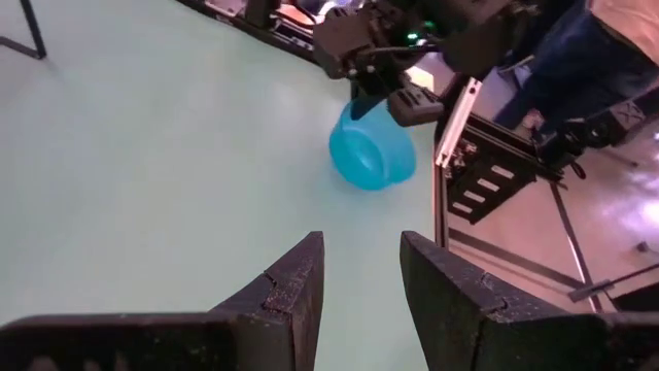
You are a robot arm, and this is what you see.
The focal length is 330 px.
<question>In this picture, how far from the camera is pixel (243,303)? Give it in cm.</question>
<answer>6.1</answer>
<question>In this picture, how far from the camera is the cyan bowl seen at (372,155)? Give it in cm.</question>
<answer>44.6</answer>
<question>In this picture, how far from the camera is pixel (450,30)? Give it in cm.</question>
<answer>28.3</answer>
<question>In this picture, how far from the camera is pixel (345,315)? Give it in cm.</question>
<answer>33.5</answer>
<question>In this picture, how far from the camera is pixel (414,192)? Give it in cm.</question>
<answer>49.7</answer>
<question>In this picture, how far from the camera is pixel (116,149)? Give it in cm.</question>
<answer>36.5</answer>
